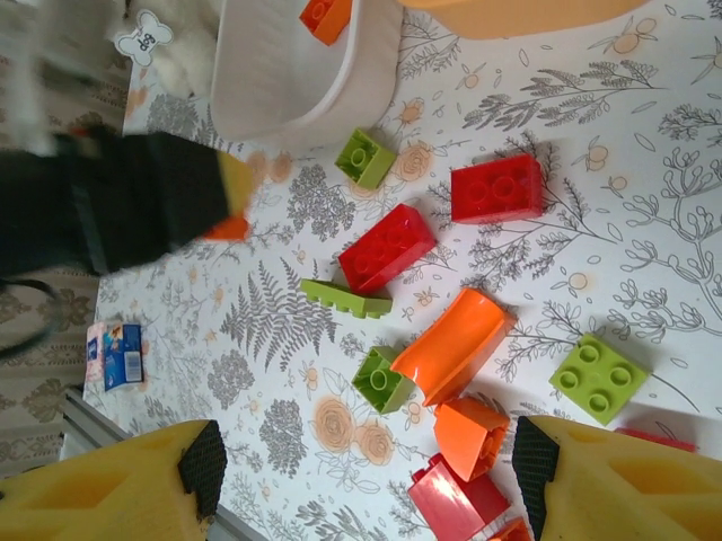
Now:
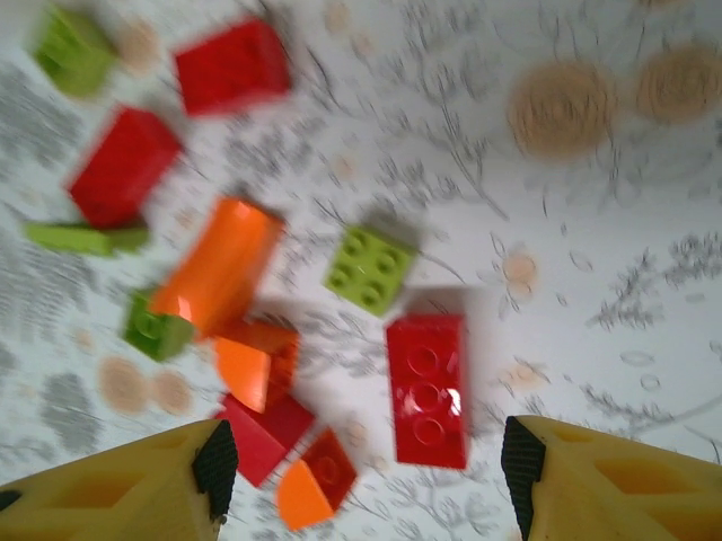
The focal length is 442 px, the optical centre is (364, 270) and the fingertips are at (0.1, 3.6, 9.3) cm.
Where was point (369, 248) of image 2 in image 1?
[603, 358]
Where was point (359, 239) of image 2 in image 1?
[595, 348]
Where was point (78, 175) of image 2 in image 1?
[348, 249]
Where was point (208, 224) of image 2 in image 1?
[449, 307]
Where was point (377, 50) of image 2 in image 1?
[633, 188]
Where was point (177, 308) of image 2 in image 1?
[411, 370]
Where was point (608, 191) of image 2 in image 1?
out of view
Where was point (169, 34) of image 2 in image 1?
[445, 156]
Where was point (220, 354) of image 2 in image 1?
[438, 419]
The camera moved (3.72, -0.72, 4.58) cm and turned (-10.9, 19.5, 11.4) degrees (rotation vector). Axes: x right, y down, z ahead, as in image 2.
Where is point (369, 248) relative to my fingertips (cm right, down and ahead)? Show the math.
Match in image 1: (603, 358)
Lens distortion: small
With the camera's turn undone = (603, 358) rotated by (10.9, -19.5, -11.4) degrees = (435, 239)
Shift in x = 435 − 369 = 66 px
Pixels from centre = 435 − 364 = 71 px
Depth = (focal length × move right − pixels from centre × move ahead) ÷ shift = (442 × 3.72 − 71 × 4.58) ÷ 66 = (1644.24 − 325.18) ÷ 66 = 1319.06 ÷ 66 = 20.0 cm
Right of the camera = (x − centre x) × depth ÷ focal length = (369 − 364) × 20.0 ÷ 442 = 0.2 cm
Down from the camera = (y − centre y) × depth ÷ focal length = (248 − 270) × 20.0 ÷ 442 = -1.0 cm
Offset = (right, down, depth) − fingertips = (0.2, -1.0, 20.0) − (0.1, 3.6, 9.3) = (0.1, -4.6, 10.7) cm
Would closing now pinch that exact spot? no
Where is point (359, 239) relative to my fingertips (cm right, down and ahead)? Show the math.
Match in image 1: (595, 348)
Lens distortion: small
With the camera's turn undone = (595, 348) rotated by (10.9, -19.5, -11.4) degrees = (428, 231)
Shift in x = 428 − 359 = 69 px
Pixels from centre = 428 − 364 = 64 px
Depth = (focal length × move right − pixels from centre × move ahead) ÷ shift = (442 × 3.72 − 64 × 4.58) ÷ 69 = (1644.24 − 293.12) ÷ 69 = 1351.12 ÷ 69 = 19.6 cm
Right of the camera = (x − centre x) × depth ÷ focal length = (359 − 364) × 19.6 ÷ 442 = -0.2 cm
Down from the camera = (y − centre y) × depth ÷ focal length = (239 − 270) × 19.6 ÷ 442 = -1.4 cm
Offset = (right, down, depth) − fingertips = (-0.2, -1.4, 19.6) − (0.1, 3.6, 9.3) = (-0.3, -5.0, 10.3) cm
Would closing now pinch that exact spot? no
